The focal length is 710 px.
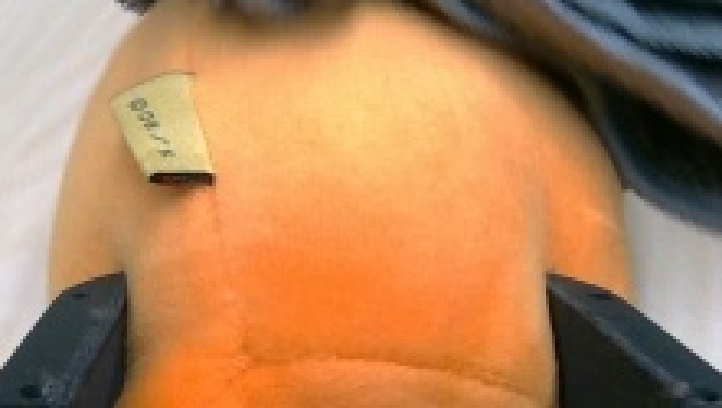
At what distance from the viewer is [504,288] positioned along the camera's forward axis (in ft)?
0.282

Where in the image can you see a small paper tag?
[164, 132]

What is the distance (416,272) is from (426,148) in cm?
1.5

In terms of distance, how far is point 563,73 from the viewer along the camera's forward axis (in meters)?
0.107

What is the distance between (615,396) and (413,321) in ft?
0.075

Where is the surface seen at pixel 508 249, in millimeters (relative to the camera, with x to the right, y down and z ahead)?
(17, 6, 88)

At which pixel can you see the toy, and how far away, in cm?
[334,376], 7.6 cm

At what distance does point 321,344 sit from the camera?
0.077 metres

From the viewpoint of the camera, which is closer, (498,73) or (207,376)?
(207,376)

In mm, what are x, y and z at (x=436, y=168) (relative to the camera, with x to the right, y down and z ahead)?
(9, -4, 86)

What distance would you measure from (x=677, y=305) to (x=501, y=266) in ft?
0.474

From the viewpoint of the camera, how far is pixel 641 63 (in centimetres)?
10.1

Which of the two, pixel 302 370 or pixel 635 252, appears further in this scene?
pixel 635 252

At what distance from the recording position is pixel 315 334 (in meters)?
0.078

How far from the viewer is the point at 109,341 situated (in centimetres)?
7.8

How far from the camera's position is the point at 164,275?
0.270ft

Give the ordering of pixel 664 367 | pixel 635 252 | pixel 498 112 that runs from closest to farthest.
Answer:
pixel 664 367
pixel 498 112
pixel 635 252

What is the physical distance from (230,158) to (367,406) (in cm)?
3.3

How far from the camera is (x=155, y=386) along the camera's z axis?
0.078 metres
